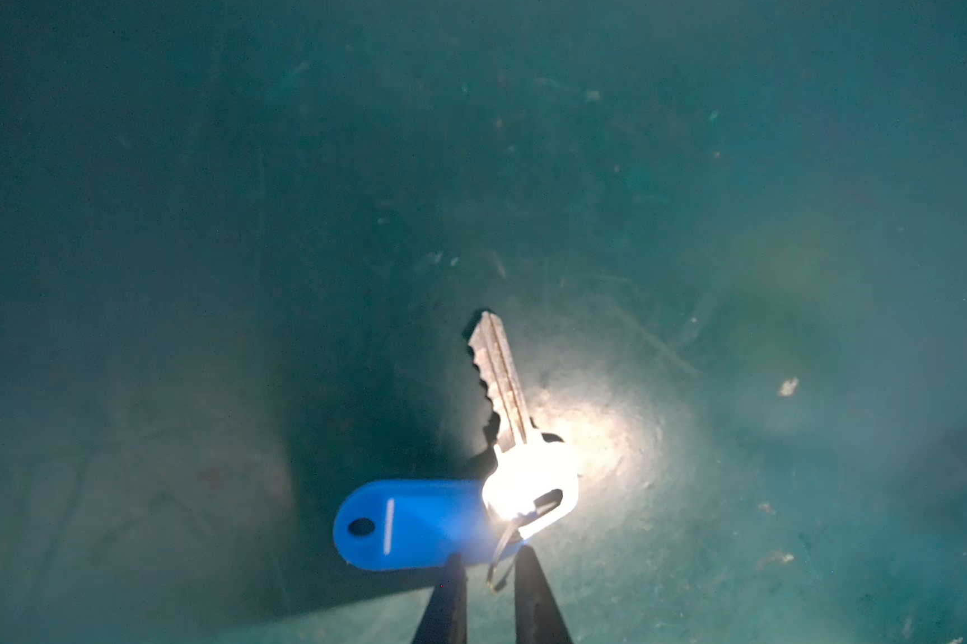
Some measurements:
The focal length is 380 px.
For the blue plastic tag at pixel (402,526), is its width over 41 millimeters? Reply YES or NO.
NO.

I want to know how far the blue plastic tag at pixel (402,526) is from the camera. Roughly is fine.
83 millimeters.

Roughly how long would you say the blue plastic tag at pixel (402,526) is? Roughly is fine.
34 millimeters.

